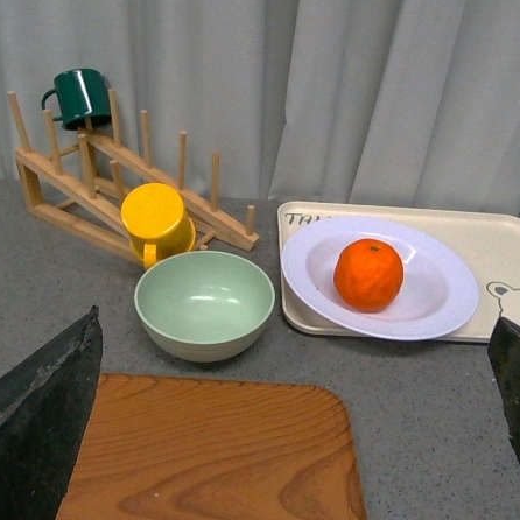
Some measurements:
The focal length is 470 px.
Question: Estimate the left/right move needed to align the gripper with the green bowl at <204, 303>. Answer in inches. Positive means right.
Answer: -2

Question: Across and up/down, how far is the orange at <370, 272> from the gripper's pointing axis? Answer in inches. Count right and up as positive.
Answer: 5, -8

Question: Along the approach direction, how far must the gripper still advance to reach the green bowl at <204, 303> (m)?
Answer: 0.33

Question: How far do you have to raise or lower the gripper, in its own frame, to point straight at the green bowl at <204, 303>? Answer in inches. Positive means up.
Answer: -9

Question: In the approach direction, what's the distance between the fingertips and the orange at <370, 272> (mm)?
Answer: 335

